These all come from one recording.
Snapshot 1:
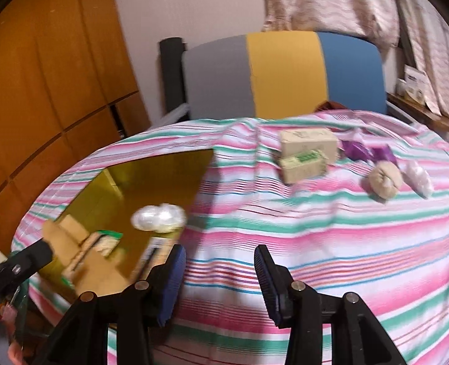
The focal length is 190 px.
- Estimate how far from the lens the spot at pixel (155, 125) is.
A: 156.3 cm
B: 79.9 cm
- B
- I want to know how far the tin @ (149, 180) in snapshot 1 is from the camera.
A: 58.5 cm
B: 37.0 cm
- B
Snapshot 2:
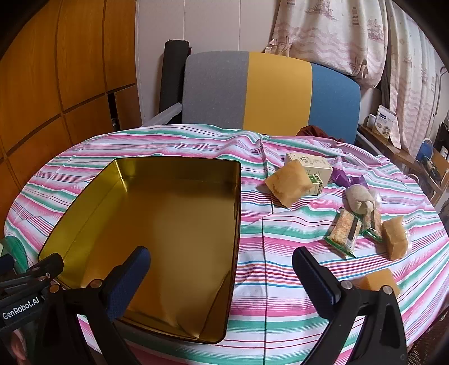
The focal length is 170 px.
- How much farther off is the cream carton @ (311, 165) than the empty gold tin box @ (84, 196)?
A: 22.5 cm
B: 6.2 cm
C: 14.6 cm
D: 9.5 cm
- B
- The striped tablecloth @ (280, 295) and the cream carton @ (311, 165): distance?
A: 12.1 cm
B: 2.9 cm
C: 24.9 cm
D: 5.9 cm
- C
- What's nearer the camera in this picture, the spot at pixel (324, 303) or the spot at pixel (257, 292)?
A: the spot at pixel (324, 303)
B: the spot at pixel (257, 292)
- A
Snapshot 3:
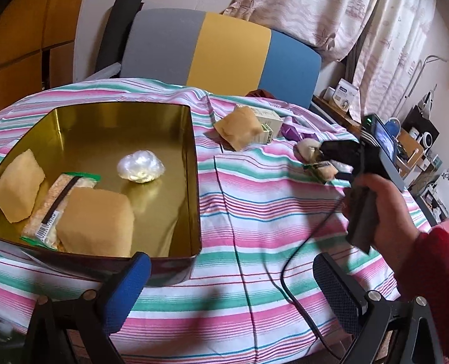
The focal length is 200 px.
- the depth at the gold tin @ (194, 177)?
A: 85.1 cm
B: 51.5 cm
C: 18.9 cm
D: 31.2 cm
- C
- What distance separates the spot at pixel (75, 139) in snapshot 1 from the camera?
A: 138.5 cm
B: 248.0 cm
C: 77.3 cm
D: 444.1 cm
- C
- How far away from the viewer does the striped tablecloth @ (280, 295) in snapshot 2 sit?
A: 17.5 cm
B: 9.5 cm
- A
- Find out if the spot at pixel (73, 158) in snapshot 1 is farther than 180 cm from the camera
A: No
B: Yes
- A
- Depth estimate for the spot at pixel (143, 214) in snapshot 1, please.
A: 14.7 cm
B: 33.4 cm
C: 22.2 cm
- C
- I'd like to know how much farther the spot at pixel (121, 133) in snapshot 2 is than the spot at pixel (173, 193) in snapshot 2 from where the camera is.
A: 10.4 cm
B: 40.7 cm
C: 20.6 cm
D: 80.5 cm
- C
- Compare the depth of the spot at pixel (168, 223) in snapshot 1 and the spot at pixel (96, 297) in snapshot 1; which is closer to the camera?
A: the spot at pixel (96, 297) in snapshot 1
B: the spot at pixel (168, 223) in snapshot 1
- A
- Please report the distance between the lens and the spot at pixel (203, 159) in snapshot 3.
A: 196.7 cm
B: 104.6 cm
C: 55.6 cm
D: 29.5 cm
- D
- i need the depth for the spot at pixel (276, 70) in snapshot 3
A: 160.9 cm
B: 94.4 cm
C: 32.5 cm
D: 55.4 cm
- B
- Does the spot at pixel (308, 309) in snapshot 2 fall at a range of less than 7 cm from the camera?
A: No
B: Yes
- A
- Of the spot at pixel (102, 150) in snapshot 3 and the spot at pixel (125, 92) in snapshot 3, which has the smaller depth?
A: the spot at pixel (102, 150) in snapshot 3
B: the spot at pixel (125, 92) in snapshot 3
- A
